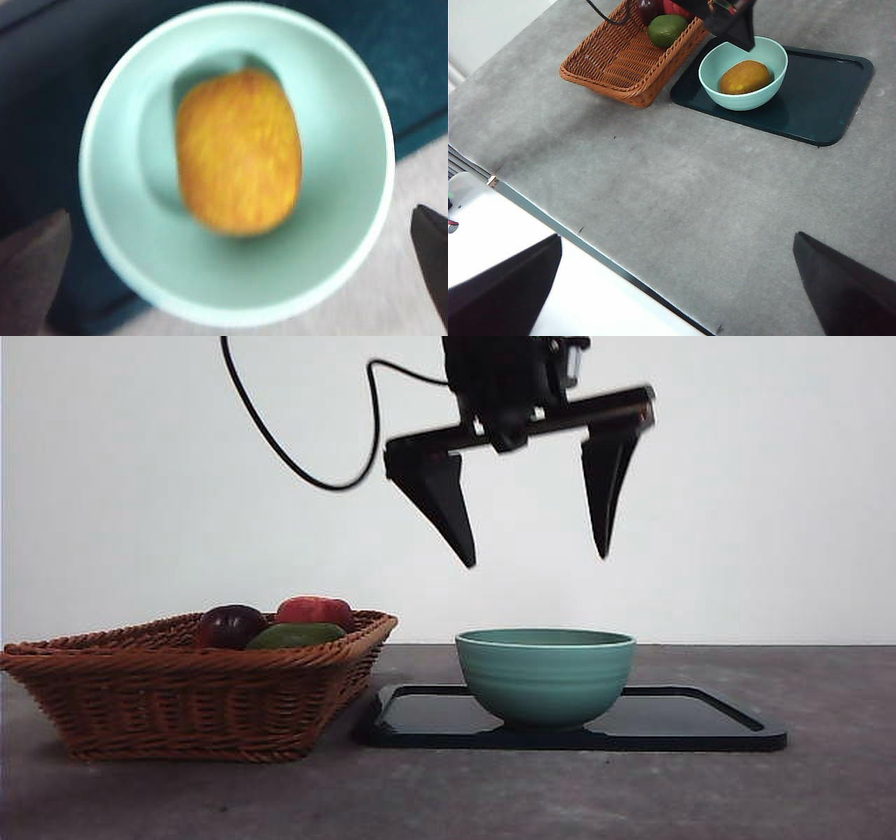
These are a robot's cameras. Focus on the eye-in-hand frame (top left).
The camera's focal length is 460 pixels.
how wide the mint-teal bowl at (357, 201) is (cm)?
12.4 centimeters.
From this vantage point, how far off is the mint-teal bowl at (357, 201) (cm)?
19.2 centimeters.
